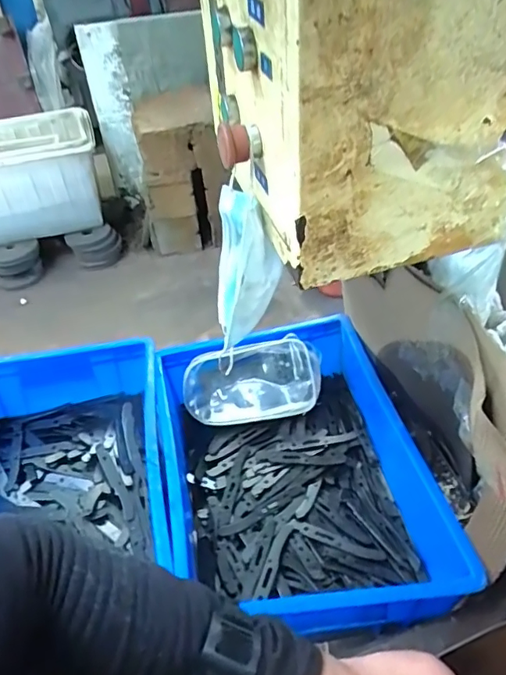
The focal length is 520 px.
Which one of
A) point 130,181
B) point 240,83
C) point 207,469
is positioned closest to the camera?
point 240,83

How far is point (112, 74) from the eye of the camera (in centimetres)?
203.2

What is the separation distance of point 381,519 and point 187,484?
0.256 meters

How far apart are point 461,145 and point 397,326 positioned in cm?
30.2

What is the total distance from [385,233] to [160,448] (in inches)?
14.68

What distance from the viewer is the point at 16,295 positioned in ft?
6.755

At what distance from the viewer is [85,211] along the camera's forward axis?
1.935 metres

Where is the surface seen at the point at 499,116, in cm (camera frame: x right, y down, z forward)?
(17.4, -15.7, 36.6)

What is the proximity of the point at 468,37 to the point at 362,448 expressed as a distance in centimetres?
53.0

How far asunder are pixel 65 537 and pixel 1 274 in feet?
6.512

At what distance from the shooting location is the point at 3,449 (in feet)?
2.505

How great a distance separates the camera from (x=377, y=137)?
1.148 feet

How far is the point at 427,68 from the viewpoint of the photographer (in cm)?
32.7

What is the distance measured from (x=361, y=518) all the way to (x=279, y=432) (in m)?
0.167

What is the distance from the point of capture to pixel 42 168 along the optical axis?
1.760 meters

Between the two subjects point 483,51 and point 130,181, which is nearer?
point 483,51

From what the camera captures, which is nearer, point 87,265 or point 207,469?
point 207,469

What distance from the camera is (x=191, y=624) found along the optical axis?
1.038ft

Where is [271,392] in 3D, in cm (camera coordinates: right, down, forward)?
(2.7, 8.0, 74.7)

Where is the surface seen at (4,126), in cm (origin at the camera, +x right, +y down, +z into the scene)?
(-96.8, -82.2, 201.0)

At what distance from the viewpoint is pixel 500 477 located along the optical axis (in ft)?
1.485

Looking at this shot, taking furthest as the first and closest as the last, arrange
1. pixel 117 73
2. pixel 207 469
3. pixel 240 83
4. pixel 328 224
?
pixel 117 73 → pixel 207 469 → pixel 240 83 → pixel 328 224

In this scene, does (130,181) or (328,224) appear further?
(130,181)
